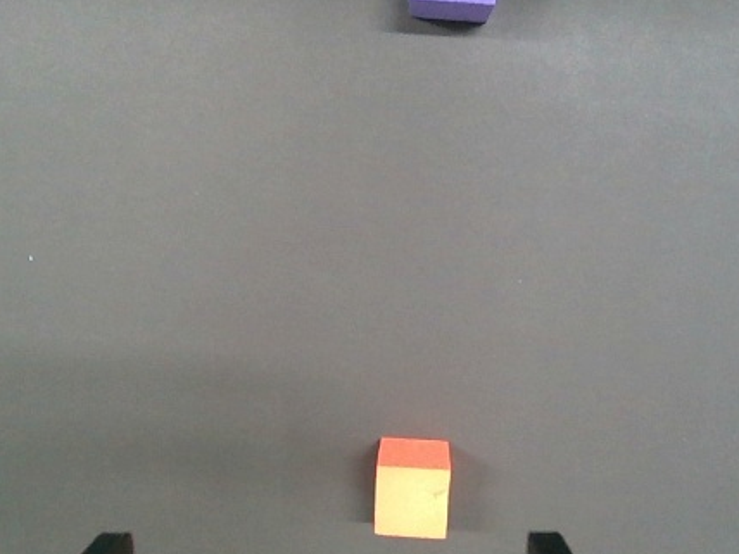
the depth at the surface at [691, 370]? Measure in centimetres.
That's 57.0 cm.

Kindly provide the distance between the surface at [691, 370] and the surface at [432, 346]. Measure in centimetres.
Close to 22.3 cm.

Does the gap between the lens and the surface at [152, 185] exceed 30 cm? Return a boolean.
true

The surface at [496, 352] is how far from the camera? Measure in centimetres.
I'd say 58.0 cm.

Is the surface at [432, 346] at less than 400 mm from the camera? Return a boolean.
false

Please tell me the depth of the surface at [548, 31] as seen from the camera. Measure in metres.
The depth is 0.537 m.

